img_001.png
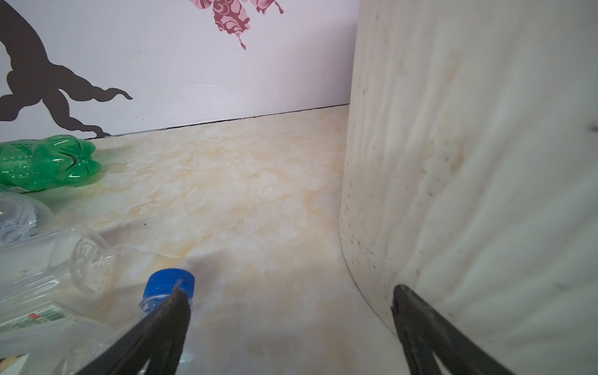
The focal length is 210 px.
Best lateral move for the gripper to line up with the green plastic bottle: left.
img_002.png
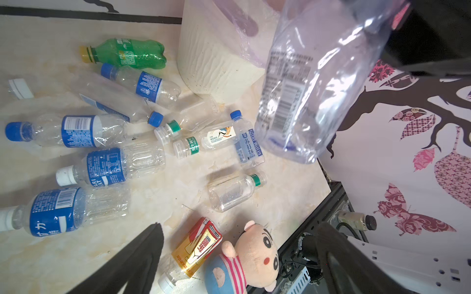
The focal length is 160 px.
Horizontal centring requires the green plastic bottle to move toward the right.
